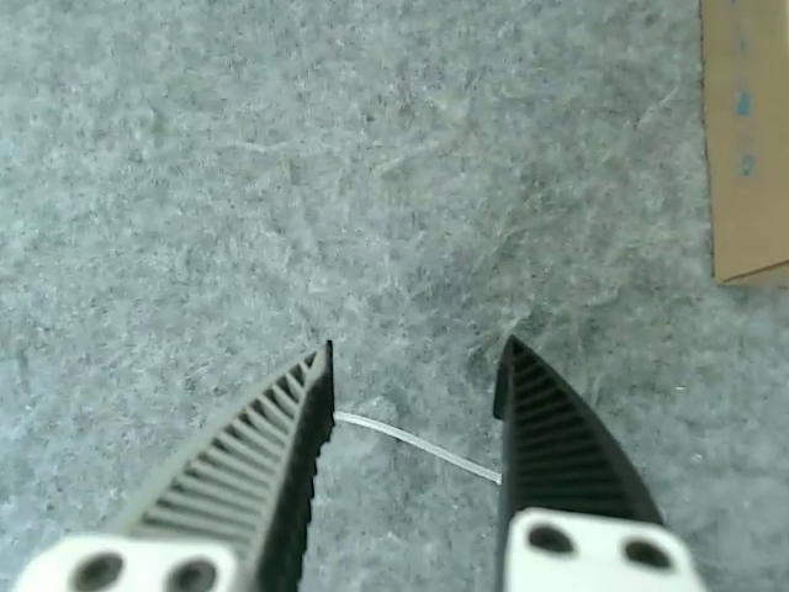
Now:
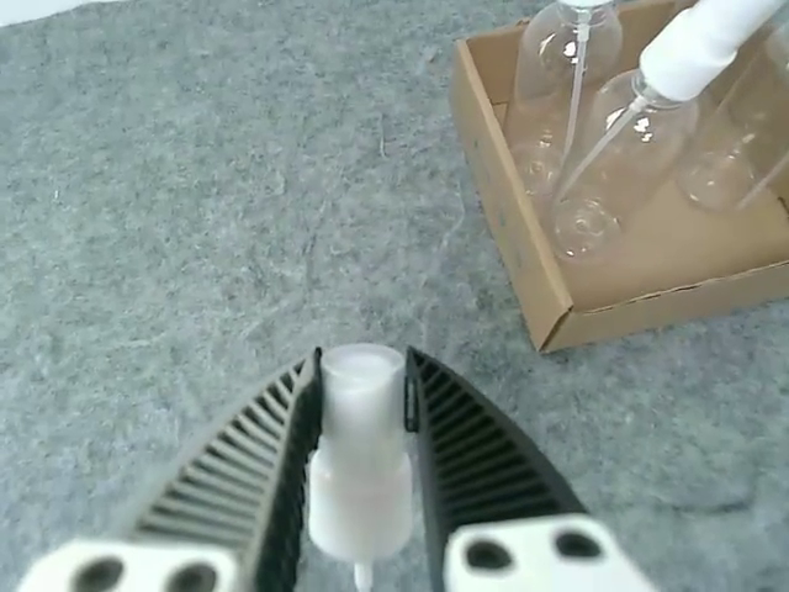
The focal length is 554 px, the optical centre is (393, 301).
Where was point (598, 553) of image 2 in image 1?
on the gripper
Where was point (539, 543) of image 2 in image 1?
on the gripper
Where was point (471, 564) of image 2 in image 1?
on the gripper
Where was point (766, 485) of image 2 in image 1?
out of view
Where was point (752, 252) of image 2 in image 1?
out of view
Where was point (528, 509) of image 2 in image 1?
on the gripper
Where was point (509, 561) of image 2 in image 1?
on the gripper
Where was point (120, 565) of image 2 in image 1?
on the gripper
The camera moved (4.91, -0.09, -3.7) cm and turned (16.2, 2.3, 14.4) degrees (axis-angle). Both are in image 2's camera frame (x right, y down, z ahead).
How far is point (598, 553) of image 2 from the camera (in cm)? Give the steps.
Same point in image 1: it moves with the camera, so can't triangulate
Depth by eye ≈ 7.5 cm
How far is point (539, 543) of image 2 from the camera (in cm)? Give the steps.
Same point in image 1: it moves with the camera, so can't triangulate
Depth by eye ≈ 7.5 cm
